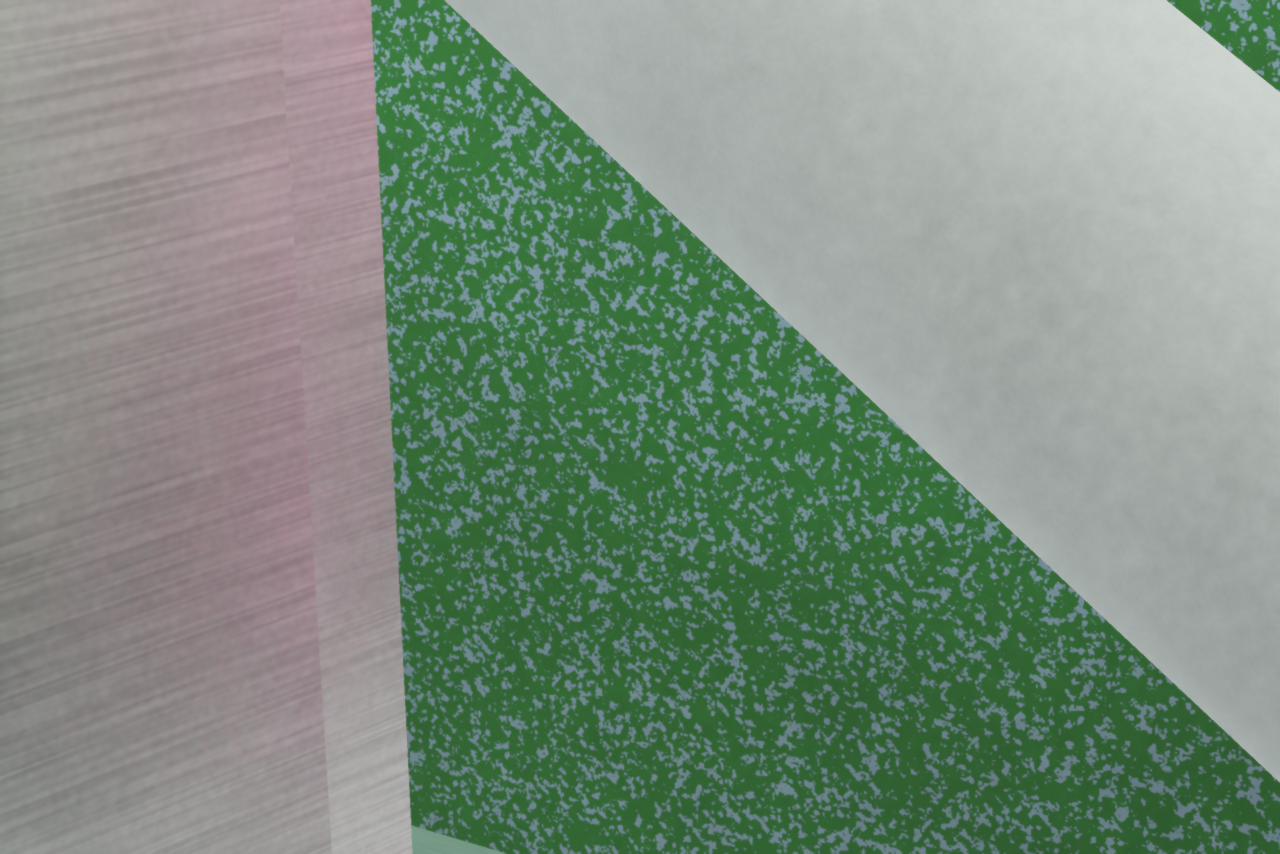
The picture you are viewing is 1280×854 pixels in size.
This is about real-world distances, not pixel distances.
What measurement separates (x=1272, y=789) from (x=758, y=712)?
14.5 cm

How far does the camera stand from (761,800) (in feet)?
2.441

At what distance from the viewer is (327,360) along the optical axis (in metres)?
0.250

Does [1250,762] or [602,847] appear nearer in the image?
[1250,762]

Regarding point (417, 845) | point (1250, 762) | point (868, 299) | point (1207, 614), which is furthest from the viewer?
point (1250, 762)

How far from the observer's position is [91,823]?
0.230 meters

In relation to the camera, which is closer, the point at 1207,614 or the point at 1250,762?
the point at 1207,614

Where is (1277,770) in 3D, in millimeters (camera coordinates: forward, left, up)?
(319, -76, -41)

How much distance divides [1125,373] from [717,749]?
450mm

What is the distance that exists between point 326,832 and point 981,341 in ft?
0.357

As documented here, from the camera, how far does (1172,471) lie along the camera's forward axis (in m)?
0.306

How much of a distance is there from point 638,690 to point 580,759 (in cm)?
3.4

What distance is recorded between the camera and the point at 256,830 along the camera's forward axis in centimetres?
24.4

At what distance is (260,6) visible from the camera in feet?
0.724

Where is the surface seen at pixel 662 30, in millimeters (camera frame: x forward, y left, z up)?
(338, -3, 50)

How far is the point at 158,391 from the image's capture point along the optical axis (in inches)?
8.80

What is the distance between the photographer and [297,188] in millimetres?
243

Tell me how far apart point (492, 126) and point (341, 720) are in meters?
0.467

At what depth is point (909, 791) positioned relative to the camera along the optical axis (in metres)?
0.717

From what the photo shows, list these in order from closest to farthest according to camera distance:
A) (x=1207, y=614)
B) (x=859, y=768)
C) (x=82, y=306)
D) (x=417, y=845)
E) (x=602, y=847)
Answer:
(x=82, y=306), (x=1207, y=614), (x=417, y=845), (x=859, y=768), (x=602, y=847)

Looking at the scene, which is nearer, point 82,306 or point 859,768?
point 82,306

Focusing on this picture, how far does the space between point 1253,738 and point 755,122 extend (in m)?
0.096

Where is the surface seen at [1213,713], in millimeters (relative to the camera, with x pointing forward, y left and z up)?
(323, -70, -35)
